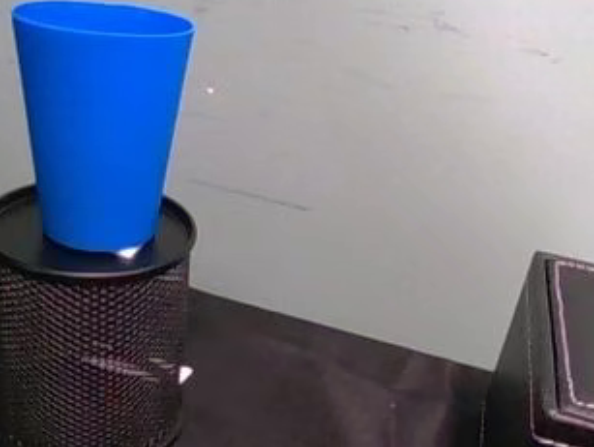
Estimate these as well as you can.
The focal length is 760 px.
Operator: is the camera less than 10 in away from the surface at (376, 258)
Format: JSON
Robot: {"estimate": false}
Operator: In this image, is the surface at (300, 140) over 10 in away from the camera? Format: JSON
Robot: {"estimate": true}
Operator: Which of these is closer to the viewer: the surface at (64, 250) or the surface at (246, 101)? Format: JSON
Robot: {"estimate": "surface at (64, 250)"}
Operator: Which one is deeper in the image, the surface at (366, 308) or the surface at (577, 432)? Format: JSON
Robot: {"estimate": "surface at (366, 308)"}
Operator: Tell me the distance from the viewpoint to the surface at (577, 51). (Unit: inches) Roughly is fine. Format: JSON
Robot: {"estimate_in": 23}
